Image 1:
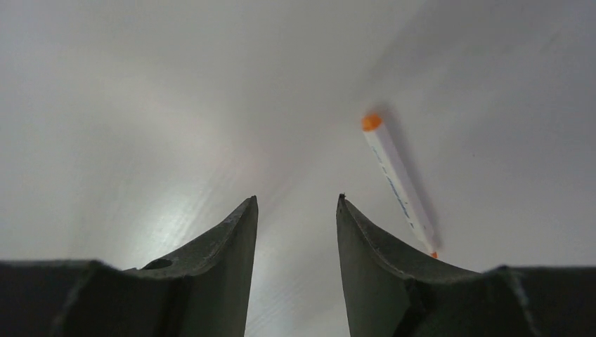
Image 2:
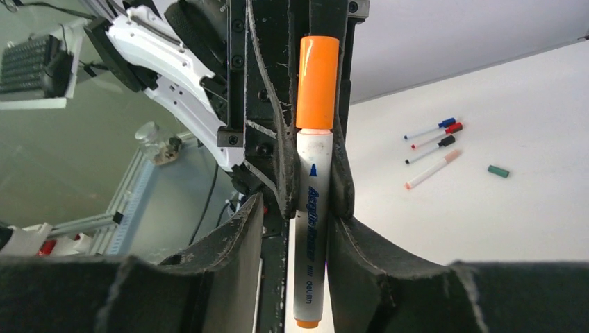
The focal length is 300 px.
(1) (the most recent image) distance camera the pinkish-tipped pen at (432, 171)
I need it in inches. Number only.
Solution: 22.1
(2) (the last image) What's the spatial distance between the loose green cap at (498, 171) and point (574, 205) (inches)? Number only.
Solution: 4.3
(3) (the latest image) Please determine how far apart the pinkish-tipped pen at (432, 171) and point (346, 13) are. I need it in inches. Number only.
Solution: 19.5
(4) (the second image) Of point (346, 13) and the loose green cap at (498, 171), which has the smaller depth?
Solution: point (346, 13)
